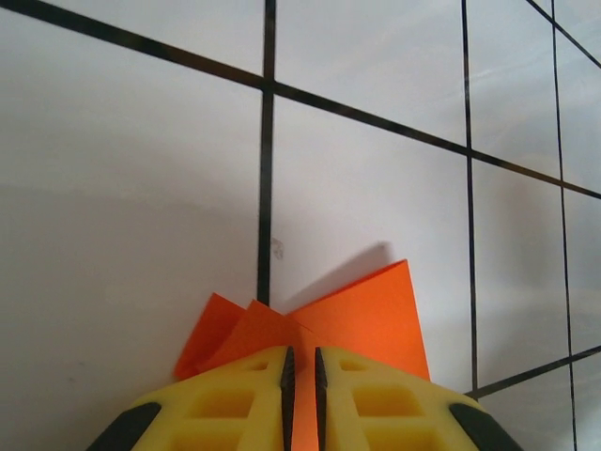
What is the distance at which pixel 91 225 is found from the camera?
0.074m

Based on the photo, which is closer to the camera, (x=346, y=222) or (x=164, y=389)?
(x=164, y=389)

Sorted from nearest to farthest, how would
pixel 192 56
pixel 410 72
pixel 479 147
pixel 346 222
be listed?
pixel 192 56 < pixel 346 222 < pixel 410 72 < pixel 479 147

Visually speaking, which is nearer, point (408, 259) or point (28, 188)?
point (28, 188)

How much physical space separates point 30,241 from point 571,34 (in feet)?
1.029

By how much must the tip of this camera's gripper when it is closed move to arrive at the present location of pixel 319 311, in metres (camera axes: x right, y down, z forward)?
(0.004, -0.011, 0.009)

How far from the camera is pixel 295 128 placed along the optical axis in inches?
4.14

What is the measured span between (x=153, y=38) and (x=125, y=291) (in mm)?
57

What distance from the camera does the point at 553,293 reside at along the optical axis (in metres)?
0.199

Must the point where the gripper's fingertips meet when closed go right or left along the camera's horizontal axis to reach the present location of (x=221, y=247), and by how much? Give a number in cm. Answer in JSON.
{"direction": "left", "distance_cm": 2.0}

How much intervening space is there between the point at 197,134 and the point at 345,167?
0.047 m

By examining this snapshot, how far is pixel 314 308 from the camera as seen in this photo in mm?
102

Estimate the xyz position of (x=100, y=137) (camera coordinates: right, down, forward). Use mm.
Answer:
(-41, -19, 76)

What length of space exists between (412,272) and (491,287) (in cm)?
5.5

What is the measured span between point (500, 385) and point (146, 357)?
0.500ft

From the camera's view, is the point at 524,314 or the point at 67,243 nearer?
the point at 67,243

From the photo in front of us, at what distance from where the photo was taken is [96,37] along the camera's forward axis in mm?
77

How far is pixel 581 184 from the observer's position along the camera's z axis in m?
0.235

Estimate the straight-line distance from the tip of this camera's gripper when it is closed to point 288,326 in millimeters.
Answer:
10

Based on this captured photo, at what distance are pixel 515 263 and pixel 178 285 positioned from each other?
0.160 metres

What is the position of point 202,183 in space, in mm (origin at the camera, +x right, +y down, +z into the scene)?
(-23, -10, 88)

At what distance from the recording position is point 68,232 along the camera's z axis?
7.2cm

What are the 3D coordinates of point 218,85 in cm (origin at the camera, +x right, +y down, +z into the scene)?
(-2.0, -3.5, 9.2)

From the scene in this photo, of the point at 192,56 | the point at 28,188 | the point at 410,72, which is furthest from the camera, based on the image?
the point at 410,72

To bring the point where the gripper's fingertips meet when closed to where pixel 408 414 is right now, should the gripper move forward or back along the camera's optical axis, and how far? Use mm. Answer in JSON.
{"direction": "back", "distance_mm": 25}

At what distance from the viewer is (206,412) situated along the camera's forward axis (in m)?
0.072

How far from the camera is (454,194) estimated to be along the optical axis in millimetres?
149
